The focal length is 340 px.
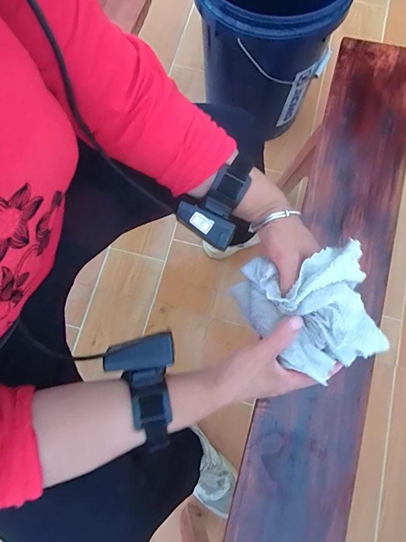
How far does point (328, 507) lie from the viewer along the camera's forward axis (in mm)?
420

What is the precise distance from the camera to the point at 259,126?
33.51 inches

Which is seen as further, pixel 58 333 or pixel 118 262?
pixel 118 262

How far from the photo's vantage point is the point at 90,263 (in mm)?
826

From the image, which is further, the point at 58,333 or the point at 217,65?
the point at 217,65

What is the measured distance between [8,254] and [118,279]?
0.622 metres

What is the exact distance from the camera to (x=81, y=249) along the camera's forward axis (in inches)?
16.73

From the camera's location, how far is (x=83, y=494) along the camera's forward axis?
0.393 m

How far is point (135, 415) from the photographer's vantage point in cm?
30.5

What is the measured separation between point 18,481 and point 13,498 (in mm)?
17

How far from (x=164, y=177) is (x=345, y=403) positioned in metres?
0.369

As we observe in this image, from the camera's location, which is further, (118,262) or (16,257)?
(118,262)

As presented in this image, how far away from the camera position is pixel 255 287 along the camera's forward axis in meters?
0.389

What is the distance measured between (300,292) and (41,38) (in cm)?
28.7

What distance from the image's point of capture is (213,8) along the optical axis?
2.049 ft

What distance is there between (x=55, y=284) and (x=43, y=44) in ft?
0.834

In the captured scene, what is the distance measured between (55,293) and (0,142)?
0.764 ft

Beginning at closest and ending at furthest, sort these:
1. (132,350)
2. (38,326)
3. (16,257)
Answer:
(16,257) < (132,350) < (38,326)

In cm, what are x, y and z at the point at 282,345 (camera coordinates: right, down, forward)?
(7.8, 7.3, 33.4)

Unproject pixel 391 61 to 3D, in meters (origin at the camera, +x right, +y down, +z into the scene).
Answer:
(0.329, -0.365, 0.593)

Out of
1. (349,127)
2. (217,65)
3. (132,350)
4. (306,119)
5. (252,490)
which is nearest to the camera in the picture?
(132,350)

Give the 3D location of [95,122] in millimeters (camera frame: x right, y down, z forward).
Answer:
(-101, -138, 317)

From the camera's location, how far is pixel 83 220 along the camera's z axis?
0.409 m
